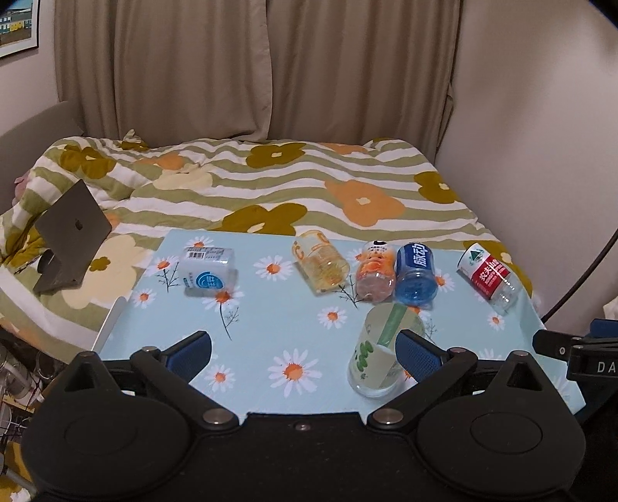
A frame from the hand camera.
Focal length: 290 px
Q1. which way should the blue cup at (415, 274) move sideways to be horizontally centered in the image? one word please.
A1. left

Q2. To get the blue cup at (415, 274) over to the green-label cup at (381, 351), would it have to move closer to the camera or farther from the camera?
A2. closer

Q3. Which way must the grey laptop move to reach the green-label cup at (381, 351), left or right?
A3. right

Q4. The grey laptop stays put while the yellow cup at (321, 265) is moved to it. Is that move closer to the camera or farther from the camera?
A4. farther

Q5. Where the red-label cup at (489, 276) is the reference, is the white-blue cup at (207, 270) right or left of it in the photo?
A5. left

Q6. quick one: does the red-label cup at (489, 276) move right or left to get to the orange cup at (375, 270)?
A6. left

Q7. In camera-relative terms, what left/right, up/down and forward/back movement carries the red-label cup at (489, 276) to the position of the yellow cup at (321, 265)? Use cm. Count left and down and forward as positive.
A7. [29.1, -1.9, -1.6]

